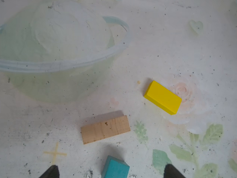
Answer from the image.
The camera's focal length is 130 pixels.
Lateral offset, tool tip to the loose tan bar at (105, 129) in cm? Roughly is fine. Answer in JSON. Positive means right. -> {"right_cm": -1}
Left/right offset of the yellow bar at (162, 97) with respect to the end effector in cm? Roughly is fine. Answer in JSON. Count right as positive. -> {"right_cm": 9}
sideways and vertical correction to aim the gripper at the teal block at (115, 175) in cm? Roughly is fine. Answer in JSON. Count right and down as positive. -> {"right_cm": 1, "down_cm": 7}
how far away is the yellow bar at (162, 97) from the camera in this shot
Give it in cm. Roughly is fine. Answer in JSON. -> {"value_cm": 22}
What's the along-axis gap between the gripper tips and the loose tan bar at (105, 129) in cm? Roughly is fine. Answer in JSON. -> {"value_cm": 9}
